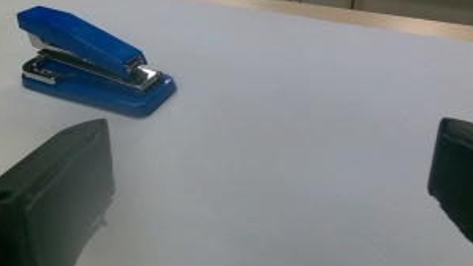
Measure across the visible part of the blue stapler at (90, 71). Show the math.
Actual size ≈ 5.8 cm
Edge pixels: (82, 102), (102, 30)
Apparent size = √((102 - 82)² + (102 - 30)²) = 75 px
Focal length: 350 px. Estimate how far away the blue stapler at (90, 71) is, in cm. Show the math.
Distance from the camera = focal length · actual size / apparent size = 350 · 5.8 / 75 = 27.1 cm
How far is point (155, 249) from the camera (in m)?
0.170
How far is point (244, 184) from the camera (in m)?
0.202
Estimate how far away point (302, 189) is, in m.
0.198
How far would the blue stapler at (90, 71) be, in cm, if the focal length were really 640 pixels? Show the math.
Distance from the camera = focal length · actual size / apparent size = 640 · 5.8 / 75 = 49.5 cm
